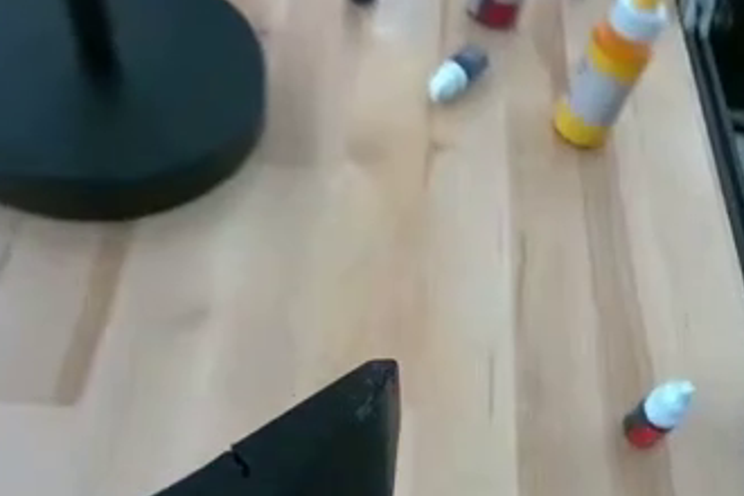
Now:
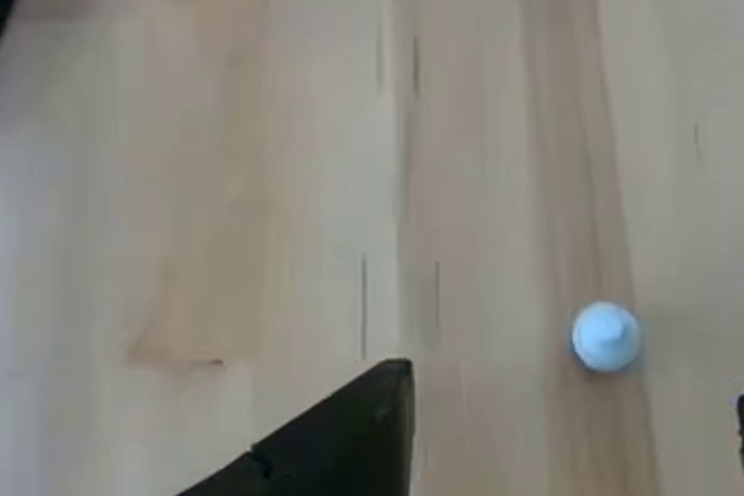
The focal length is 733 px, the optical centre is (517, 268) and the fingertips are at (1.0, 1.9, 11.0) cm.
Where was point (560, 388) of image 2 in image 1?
[616, 458]
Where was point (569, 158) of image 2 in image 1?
[615, 316]
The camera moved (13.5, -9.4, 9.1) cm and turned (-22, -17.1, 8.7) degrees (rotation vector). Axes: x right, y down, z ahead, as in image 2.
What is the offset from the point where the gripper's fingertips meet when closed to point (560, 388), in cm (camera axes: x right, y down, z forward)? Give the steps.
Same point in image 1: (616, 458)
Lens distortion: small
With the camera's turn undone = (616, 458) rotated by (22, 17.1, -8.7) degrees = (861, 139)
Shift in x = 861 - 560 = 301 px
Pixels from centre = 861 - 517 = 344 px
Depth = (focal length · move right - pixels from centre · move ahead) / shift = (733 · 13.5 - 344 · 9.1) / 301 = (9895.5 - 3130.4) / 301 = 6765.1 / 301 = 22.5 cm
Right of the camera = (x - centre x) · depth / focal length = (560 - 517) · 22.5 / 733 = 1.3 cm
Down from the camera = (y - centre y) · depth / focal length = (388 - 268) · 22.5 / 733 = 3.7 cm
Offset = (right, down, depth) - fingertips = (1.3, 3.7, 22.5) - (1.0, 1.9, 11.0) = (0.3, 1.8, 11.5) cm
Would the fingertips close on that exact spot? no
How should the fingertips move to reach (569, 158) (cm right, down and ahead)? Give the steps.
Same point in image 1: (615, 316)
Lens distortion: small
With the camera's turn undone = (615, 316) rotated by (22, 17.1, -8.7) degrees = (853, -22)
Shift in x = 853 - 569 = 284 px
Pixels from centre = 853 - 517 = 336 px
Depth = (focal length · move right - pixels from centre · move ahead) / shift = (733 · 13.5 - 336 · 9.1) / 284 = (9895.5 - 3057.6) / 284 = 6837.9 / 284 = 24.1 cm
Right of the camera = (x - centre x) · depth / focal length = (569 - 517) · 24.1 / 733 = 1.7 cm
Down from the camera = (y - centre y) · depth / focal length = (158 - 268) · 24.1 / 733 = -3.6 cm
Offset = (right, down, depth) - fingertips = (1.7, -3.6, 24.1) - (1.0, 1.9, 11.0) = (0.7, -5.5, 13.1) cm
Would the fingertips close on that exact spot? no
